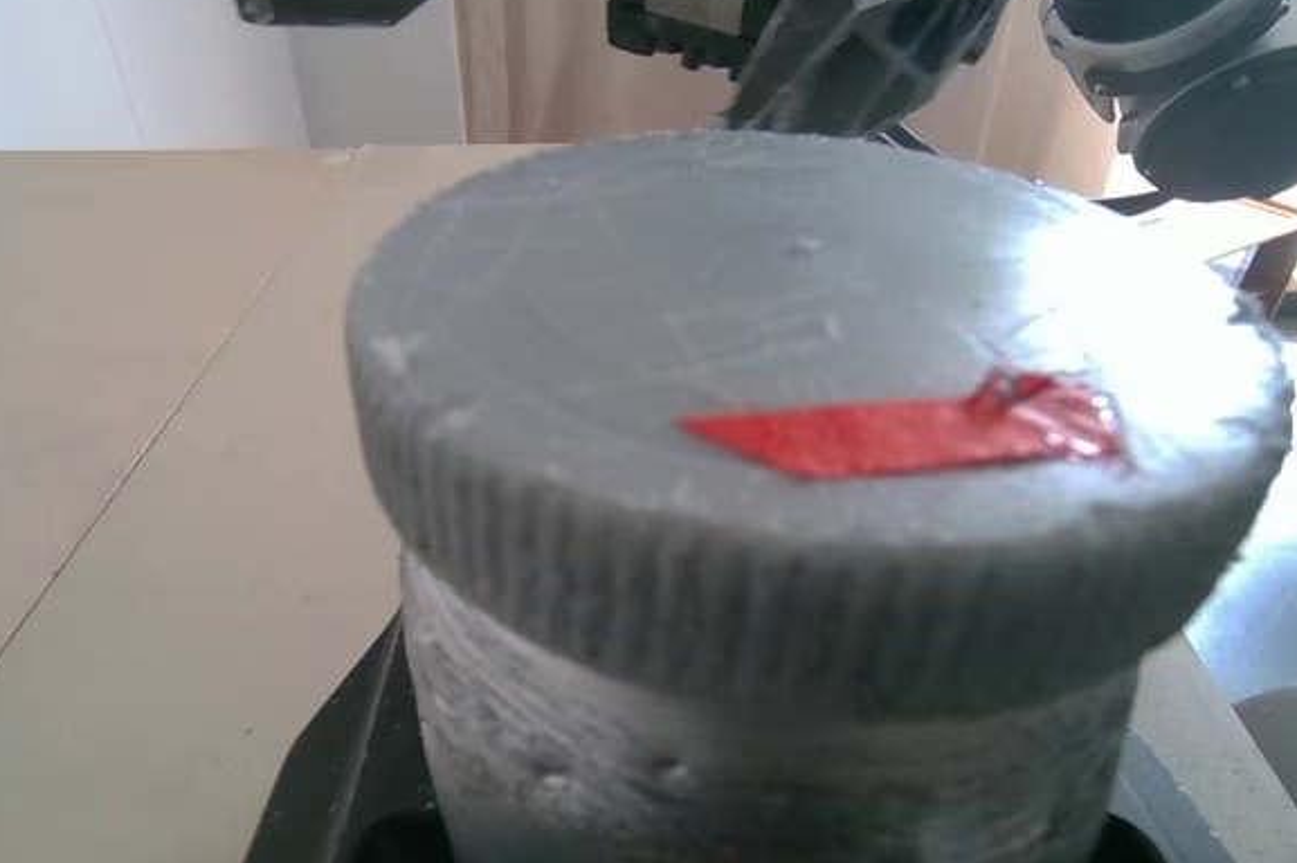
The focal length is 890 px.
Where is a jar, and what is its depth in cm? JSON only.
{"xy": [778, 821], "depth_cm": 5.7}
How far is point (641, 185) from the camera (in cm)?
6.6
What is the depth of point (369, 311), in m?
0.062
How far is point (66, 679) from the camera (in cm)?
24.6
